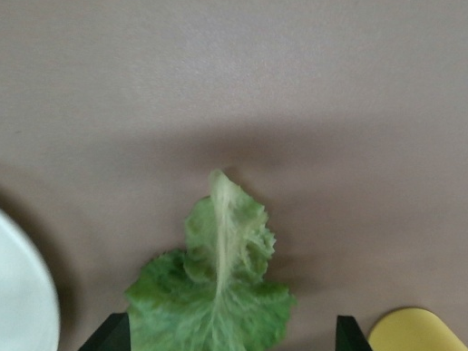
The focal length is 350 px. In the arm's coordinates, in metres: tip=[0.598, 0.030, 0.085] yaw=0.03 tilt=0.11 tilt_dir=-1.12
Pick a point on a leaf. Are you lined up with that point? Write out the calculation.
Leaf: pixel (212, 314)
Where the gripper would land: (237, 262)
Offset right in the picture: about -0.018 m
Offset up in the picture: about -0.038 m
Picture right, in the arm's axes = (cos(yaw), sin(yaw)) = (cos(0.03), sin(0.03)) = (1.000, 0.030)
Picture up, in the arm's axes = (-sin(yaw), cos(yaw)) = (-0.030, 1.000)
Move = offset right * picture right + offset up * picture up = -0.018 * (1.000, 0.030) + (-0.038) * (-0.030, 1.000) = (-0.017, -0.039) m
Goal = tip + move = (0.598, 0.030) + (-0.017, -0.039) = (0.581, -0.009) m
Length of the move = sqrt((-0.017)^2 + (-0.039)^2) = 0.043 m
Lined up (within 0.02 m)? 0.043 >= 0.02, so no
